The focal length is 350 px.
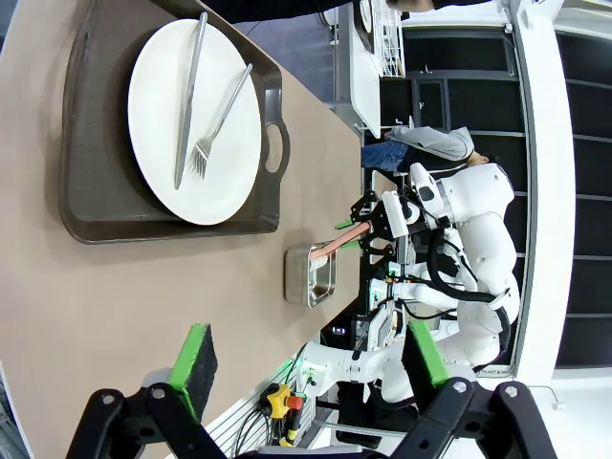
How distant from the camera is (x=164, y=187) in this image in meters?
0.346

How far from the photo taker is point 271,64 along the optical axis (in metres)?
0.526

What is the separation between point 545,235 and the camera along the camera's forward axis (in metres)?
3.782

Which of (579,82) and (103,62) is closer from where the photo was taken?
(103,62)

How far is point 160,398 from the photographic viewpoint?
9.6 centimetres

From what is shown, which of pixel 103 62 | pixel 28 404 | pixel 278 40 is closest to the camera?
pixel 28 404

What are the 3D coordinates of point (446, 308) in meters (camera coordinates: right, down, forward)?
(0.913, 0.472, 2.077)

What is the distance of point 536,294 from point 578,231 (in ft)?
3.458

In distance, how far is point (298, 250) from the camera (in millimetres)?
653

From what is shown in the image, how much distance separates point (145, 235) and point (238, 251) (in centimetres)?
20.4

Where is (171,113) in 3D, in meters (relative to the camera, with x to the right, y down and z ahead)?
(-0.147, -0.135, 0.349)

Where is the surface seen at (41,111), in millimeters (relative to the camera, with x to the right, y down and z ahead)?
(-219, -103, 216)

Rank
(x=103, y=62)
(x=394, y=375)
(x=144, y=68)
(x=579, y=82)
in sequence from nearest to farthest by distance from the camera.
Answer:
1. (x=103, y=62)
2. (x=144, y=68)
3. (x=394, y=375)
4. (x=579, y=82)

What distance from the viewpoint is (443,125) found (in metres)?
4.343

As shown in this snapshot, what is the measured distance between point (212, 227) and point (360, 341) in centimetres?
221.2

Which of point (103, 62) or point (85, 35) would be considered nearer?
point (85, 35)

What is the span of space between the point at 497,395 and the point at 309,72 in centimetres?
306.4

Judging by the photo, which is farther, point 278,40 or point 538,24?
point 538,24

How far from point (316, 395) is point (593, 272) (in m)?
4.764

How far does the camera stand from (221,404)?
471mm

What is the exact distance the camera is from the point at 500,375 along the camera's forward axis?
167.91 inches

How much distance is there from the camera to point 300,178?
729 millimetres

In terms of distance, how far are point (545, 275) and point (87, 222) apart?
4967 millimetres
